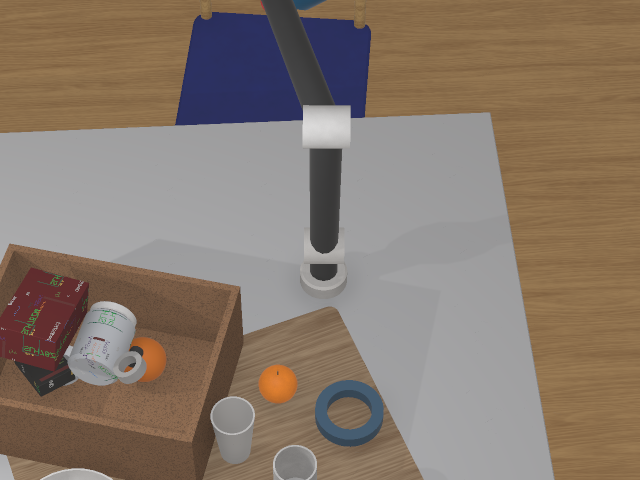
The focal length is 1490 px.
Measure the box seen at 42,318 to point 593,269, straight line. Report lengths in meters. ~1.84m
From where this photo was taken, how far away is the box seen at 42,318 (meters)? ~2.37m
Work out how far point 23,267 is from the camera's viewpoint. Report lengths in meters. ~2.54m
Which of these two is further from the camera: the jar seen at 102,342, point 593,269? point 593,269
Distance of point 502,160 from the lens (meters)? ~4.03m
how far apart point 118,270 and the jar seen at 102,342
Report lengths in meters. ~0.13m
